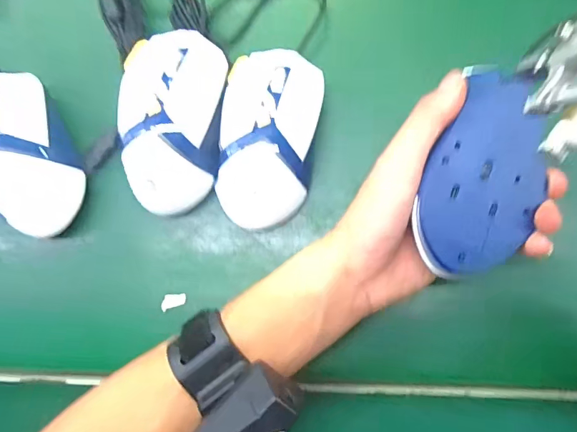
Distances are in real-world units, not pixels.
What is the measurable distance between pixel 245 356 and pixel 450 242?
0.130m

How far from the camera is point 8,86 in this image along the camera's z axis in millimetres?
330

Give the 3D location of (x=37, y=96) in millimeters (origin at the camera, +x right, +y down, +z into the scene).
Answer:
(-183, -88, 332)

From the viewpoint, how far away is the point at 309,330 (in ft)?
0.818

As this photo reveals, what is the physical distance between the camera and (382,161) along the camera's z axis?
238mm

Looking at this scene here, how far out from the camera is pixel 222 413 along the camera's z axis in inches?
8.67

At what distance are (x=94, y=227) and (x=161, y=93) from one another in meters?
0.117

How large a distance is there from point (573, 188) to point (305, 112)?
0.711ft

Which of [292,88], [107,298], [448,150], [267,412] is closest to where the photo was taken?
[267,412]

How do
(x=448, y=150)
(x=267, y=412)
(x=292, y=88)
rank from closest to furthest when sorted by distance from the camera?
(x=267, y=412) → (x=448, y=150) → (x=292, y=88)

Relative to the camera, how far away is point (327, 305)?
24.6cm

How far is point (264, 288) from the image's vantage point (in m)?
0.255

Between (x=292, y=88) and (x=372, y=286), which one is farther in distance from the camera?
(x=292, y=88)

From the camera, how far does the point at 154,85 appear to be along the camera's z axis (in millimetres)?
290

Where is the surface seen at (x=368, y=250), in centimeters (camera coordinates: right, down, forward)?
(4.5, 1.9, 23.9)

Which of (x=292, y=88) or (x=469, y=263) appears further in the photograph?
(x=292, y=88)

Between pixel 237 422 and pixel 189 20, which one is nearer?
pixel 237 422

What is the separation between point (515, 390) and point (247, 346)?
17.5cm

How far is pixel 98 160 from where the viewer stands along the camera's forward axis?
1.098 feet

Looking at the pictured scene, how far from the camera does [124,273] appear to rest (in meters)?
0.328

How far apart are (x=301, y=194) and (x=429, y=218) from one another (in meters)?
0.102

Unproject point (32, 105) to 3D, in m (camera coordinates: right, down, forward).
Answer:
(-0.184, -0.080, 0.327)

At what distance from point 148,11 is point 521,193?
30.0cm
